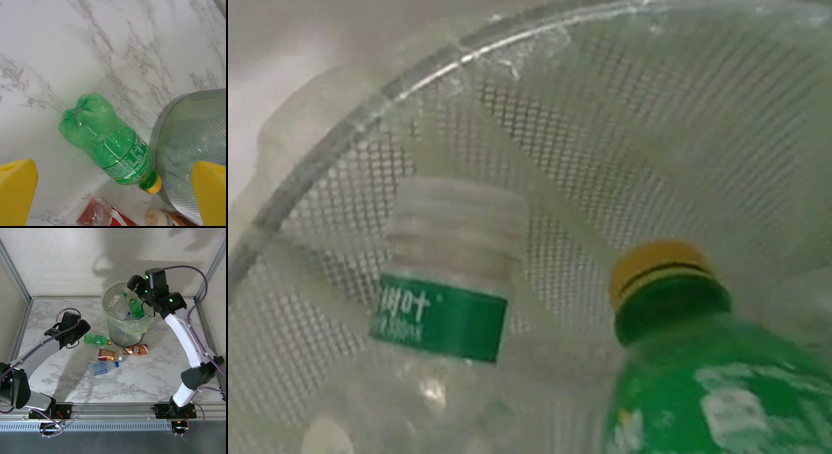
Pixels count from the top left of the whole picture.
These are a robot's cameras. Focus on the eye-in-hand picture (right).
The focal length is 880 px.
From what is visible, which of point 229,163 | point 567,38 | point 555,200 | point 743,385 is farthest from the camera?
point 229,163

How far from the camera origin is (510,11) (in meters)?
0.232

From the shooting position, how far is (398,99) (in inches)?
9.69

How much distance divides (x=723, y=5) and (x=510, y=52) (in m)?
0.056

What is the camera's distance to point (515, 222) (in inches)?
10.06

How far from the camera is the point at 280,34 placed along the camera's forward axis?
484mm

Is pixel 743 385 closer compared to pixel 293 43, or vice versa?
pixel 743 385

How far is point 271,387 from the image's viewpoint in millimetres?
272

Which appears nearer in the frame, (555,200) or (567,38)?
(567,38)

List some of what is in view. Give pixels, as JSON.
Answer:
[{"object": "green band", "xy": [441, 318]}]

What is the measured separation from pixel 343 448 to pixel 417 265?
0.054 m

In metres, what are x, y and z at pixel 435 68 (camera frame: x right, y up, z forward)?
(-0.026, 0.044, 0.242)

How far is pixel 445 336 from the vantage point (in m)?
0.242

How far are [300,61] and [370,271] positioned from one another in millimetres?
264

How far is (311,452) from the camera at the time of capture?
0.246 metres

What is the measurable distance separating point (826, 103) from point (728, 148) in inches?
1.85

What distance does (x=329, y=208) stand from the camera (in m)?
0.263

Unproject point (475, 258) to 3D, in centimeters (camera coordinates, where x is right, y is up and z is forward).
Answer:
(-1.6, -0.9, 24.7)
